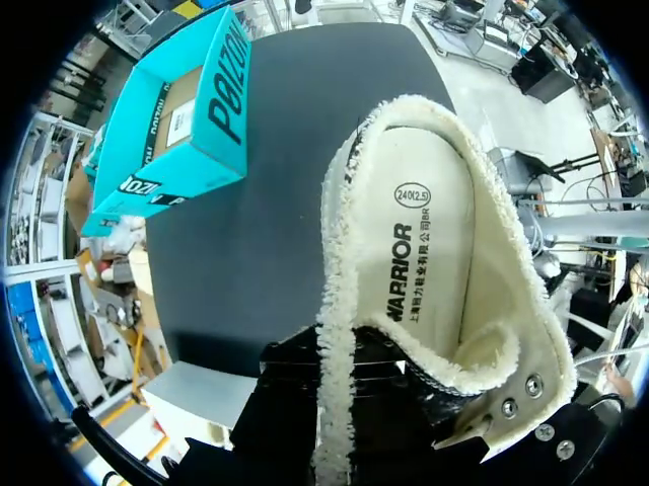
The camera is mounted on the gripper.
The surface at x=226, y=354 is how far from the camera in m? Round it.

about 0.34 m

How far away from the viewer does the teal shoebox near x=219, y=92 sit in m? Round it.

about 0.22 m

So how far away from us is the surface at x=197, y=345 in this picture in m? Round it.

about 0.34 m

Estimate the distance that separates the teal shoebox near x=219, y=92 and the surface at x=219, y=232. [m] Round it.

about 0.23 m

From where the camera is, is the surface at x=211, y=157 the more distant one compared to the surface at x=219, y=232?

no

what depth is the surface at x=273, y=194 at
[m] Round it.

about 0.32 m

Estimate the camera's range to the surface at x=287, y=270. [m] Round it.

about 0.33 m

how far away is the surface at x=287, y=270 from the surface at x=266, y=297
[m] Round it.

about 0.06 m

